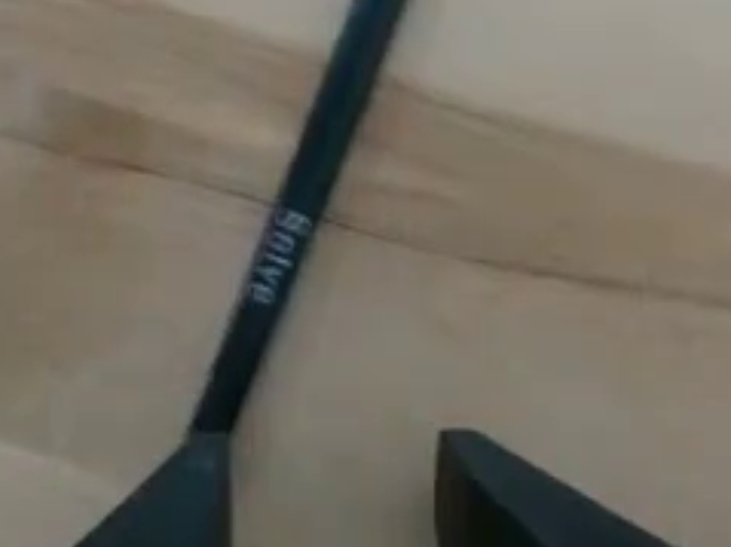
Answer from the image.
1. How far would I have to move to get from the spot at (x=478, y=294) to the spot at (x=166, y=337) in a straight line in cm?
3.8 cm
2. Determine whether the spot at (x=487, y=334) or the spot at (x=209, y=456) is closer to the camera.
the spot at (x=209, y=456)
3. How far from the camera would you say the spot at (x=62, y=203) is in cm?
12.3 cm
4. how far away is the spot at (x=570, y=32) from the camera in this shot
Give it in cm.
12.8 cm
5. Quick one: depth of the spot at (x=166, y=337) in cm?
11.9 cm
